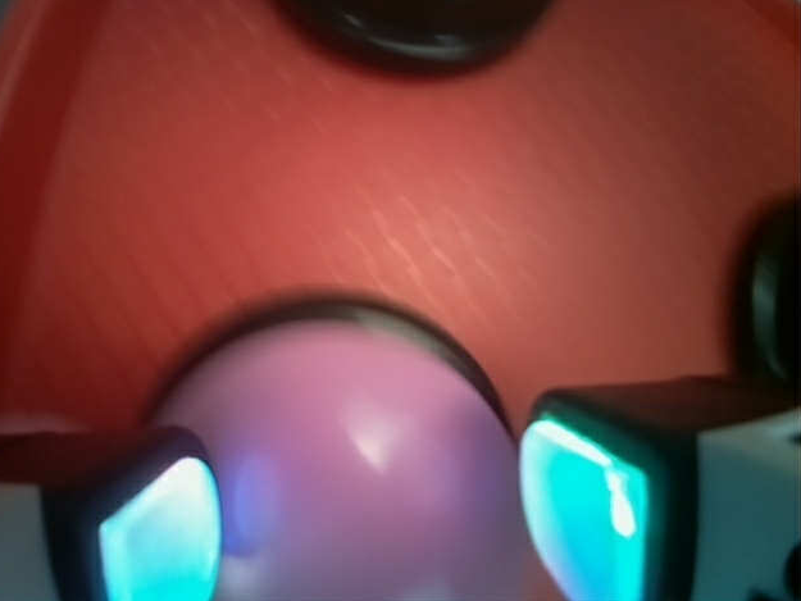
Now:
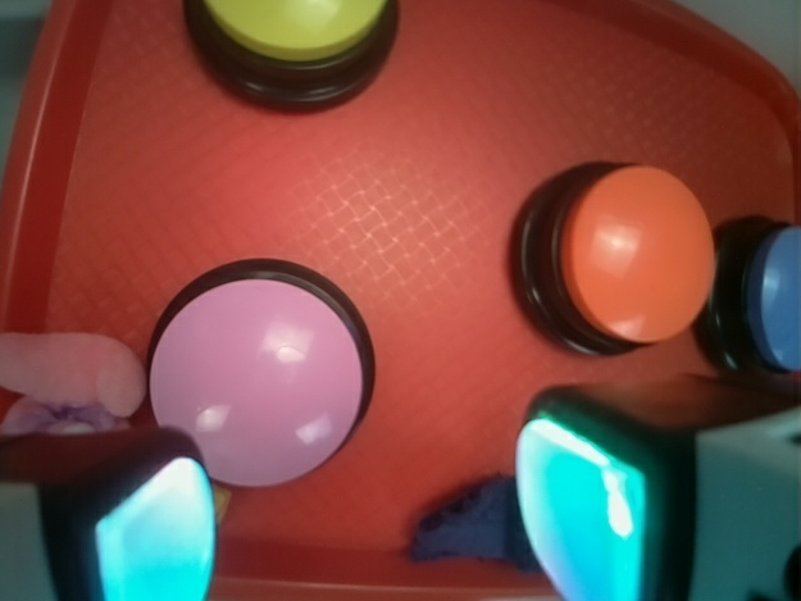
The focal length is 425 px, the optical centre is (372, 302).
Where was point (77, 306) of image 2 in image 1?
[52, 367]
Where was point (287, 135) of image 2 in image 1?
[398, 110]
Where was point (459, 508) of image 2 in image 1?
out of view
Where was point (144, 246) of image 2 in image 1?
[165, 274]
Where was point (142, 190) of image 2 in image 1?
[169, 183]
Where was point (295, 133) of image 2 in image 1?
[410, 109]
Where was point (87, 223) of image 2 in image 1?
[77, 232]
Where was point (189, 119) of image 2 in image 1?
[248, 78]
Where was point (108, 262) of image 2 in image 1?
[106, 296]
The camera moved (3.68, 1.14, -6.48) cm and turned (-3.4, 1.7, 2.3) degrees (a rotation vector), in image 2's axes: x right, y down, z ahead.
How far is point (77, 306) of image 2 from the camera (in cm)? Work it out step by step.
Match in image 1: (52, 367)
Lens distortion: too large to triangulate
Depth ≈ 16.0 cm
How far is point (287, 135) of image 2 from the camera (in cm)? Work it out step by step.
Match in image 1: (398, 110)
Lens distortion: small
Without the rotation = (398, 110) rotated by (3.4, -1.7, -2.3) degrees = (377, 78)
Shift in x = 377 - 287 = 90 px
Pixels from centre = 377 - 372 = 5 px
Depth = (focal length * move right - pixels from centre * move ahead) / shift = (425 * 3.68 - 5 * (-6.48)) / 90 = (1564 - (-32.4)) / 90 = 1596.4 / 90 = 17.7 cm
